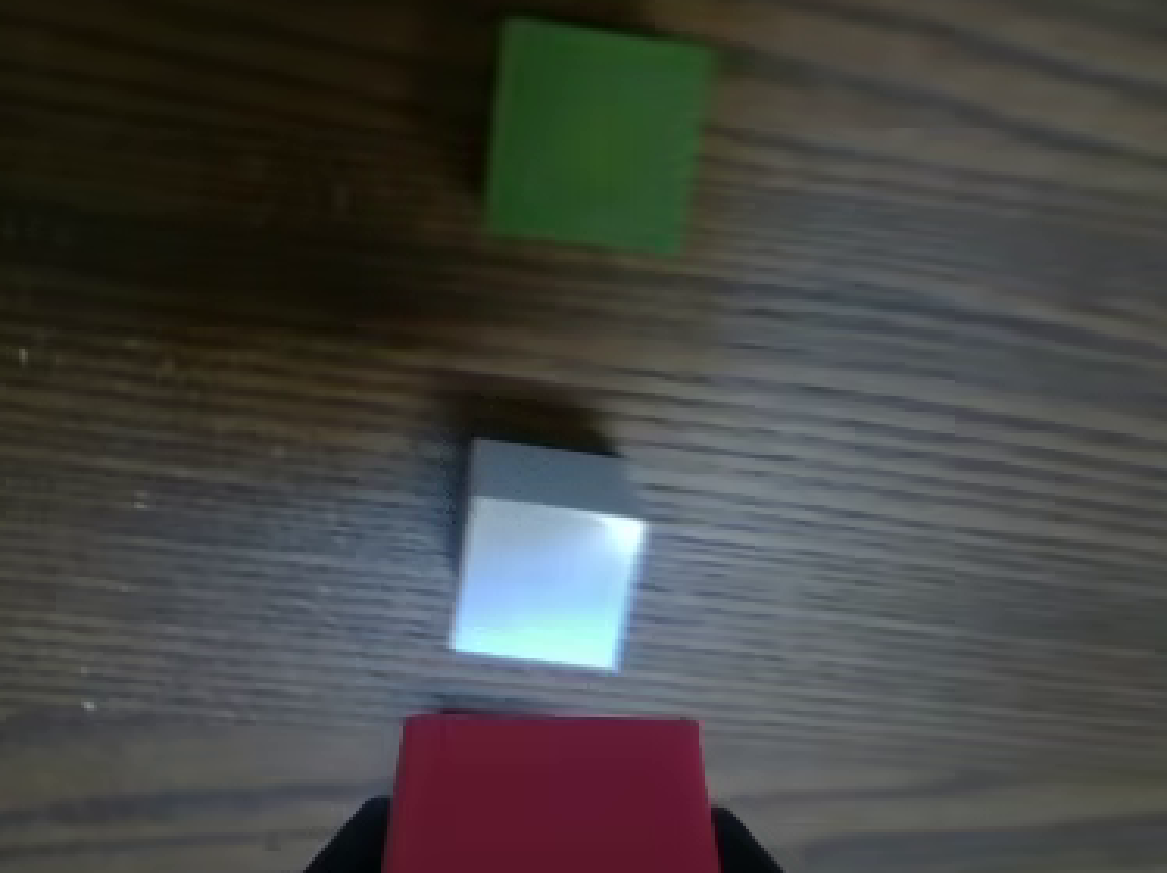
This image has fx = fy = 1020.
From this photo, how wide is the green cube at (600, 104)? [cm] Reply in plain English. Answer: 2.6 cm wide.
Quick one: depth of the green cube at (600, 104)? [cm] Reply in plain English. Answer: 12.5 cm.
